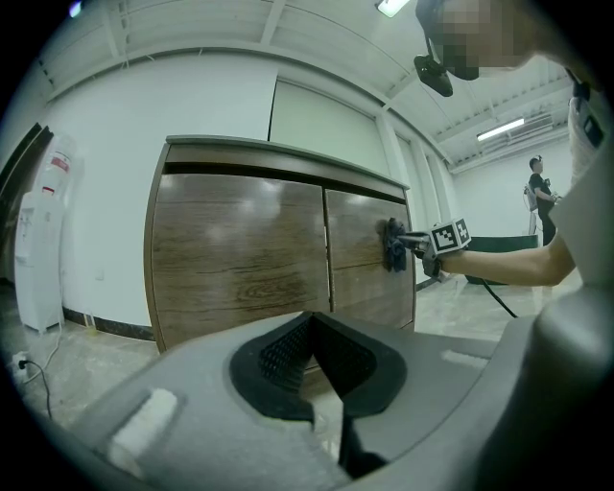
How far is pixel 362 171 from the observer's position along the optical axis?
39.7cm

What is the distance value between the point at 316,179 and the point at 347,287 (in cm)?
27.7

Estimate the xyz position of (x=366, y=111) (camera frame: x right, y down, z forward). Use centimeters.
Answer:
(84.3, -188.8, 160.4)

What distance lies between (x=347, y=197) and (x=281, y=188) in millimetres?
178

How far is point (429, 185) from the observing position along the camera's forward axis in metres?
1.950

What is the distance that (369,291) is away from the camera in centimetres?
36.9

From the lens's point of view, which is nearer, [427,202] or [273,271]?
[273,271]

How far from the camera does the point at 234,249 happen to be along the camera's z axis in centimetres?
25.0

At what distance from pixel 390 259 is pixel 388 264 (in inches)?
0.68

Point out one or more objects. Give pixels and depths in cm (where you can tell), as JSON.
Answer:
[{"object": "white appliance", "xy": [37, 250]}, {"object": "person", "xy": [539, 191]}, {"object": "cloth", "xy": [393, 246], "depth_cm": 39.0}]

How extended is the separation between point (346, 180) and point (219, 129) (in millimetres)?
955

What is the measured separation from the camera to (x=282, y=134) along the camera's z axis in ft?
3.449

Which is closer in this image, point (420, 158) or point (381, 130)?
point (381, 130)

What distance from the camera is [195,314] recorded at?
0.206 m

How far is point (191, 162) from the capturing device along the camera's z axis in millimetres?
223

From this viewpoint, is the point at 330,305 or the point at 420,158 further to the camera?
the point at 420,158

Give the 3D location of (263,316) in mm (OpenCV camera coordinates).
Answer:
(-88, 150, 258)

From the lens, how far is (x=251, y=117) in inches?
32.31
